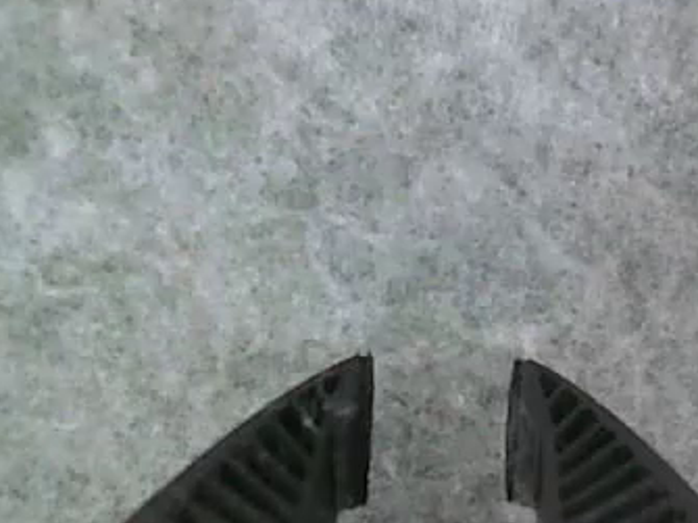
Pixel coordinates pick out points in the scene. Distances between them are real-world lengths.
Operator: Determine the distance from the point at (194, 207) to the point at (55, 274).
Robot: 2.3cm
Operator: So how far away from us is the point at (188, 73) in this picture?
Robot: 15.4cm
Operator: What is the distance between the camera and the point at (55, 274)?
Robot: 15.2cm
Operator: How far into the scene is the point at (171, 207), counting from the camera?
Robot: 15.4cm
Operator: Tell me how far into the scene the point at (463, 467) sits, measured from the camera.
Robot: 15.7cm
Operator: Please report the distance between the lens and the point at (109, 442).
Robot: 15.3cm
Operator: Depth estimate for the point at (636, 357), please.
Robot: 15.9cm
